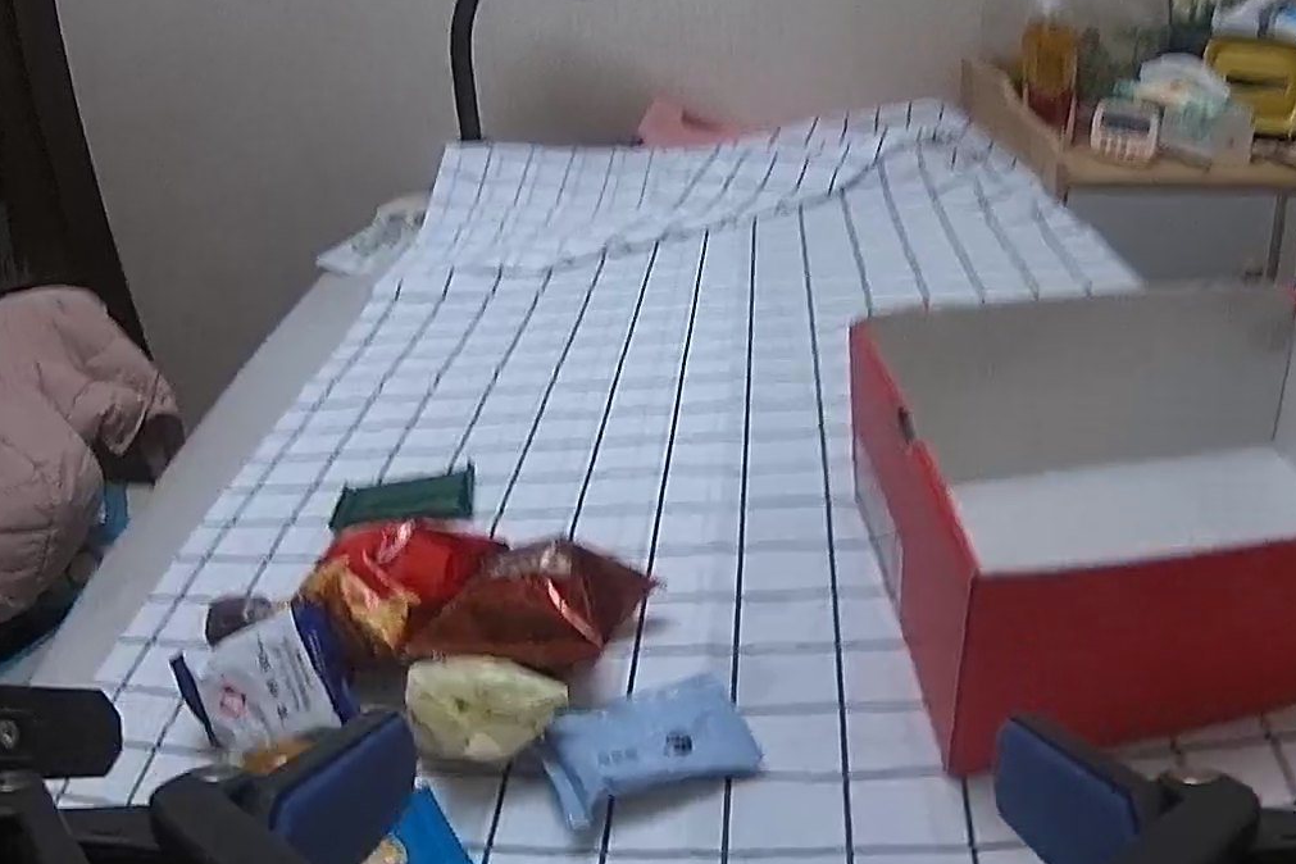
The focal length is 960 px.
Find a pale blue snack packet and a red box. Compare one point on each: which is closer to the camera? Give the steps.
Pale blue snack packet: pixel (682, 732), depth ≈ 38.4 cm
Red box: pixel (1153, 512), depth ≈ 49.5 cm
Compare the depths: 38.4 < 49.5
Closer: pale blue snack packet
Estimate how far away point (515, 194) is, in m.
1.034
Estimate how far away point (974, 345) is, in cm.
49.0
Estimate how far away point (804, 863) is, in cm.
34.4
